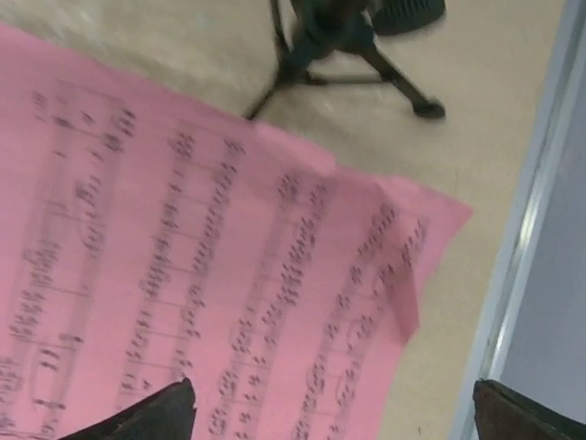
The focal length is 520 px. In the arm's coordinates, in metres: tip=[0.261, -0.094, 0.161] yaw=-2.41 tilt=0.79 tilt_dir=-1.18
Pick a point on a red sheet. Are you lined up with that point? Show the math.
Red sheet: pixel (100, 248)
Going straight down, the gripper lands at: (248, 330)
Gap right in the picture ≈ -0.075 m
Gap up in the picture ≈ 0.046 m
Picture right, in the arm's axes = (cos(yaw), sin(yaw)) = (cos(-2.41), sin(-2.41)) = (-0.744, -0.668)
Picture up, in the arm's axes = (-sin(yaw), cos(yaw)) = (0.668, -0.744)
Move = gap right · picture right + gap up · picture up = -0.075 · (-0.744, -0.668) + 0.046 · (0.668, -0.744) = (0.087, 0.016) m
Target = tip + move = (0.261, -0.094) + (0.087, 0.016) = (0.348, -0.078) m
Length of the move = √(0.087² + 0.016²) = 0.088 m
Lined up (within 0.02 m)? 0.088 ≥ 0.02, so no
